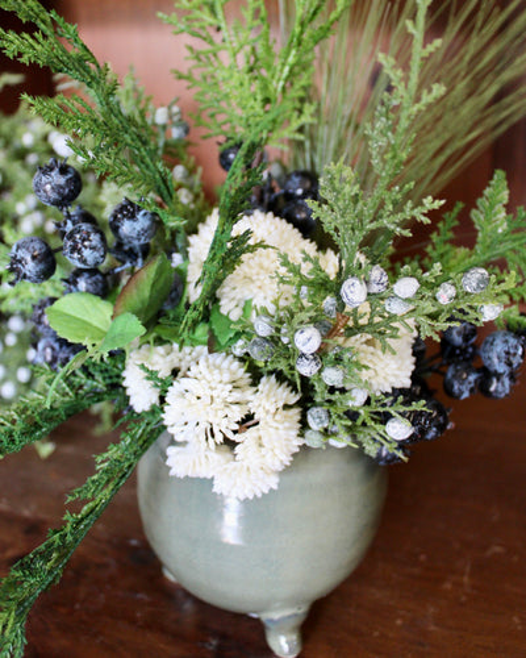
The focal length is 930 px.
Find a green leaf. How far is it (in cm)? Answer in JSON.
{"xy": [146, 290], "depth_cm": 26.7}
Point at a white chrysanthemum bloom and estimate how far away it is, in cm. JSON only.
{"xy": [255, 263], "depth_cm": 26.6}
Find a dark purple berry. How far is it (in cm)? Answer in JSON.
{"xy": [32, 261], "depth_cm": 27.5}
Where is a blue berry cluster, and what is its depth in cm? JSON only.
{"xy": [76, 250], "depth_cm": 27.2}
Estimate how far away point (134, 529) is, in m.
0.355
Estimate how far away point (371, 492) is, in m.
0.291
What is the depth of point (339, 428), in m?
0.257
